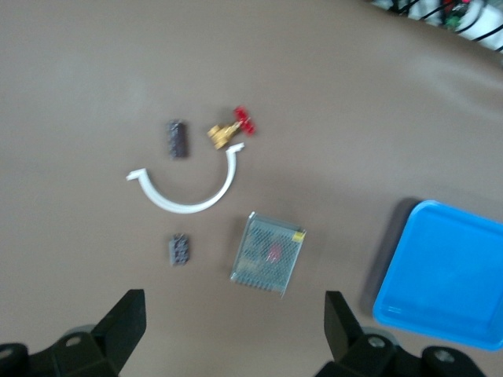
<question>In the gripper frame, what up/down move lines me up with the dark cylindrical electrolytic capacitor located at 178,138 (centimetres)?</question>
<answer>Up by 12.1 centimetres.</answer>
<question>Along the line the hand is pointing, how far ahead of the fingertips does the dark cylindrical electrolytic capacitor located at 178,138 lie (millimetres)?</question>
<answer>Roughly 364 millimetres.</answer>
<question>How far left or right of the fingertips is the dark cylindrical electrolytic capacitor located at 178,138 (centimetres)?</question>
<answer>Left by 11.9 centimetres.</answer>
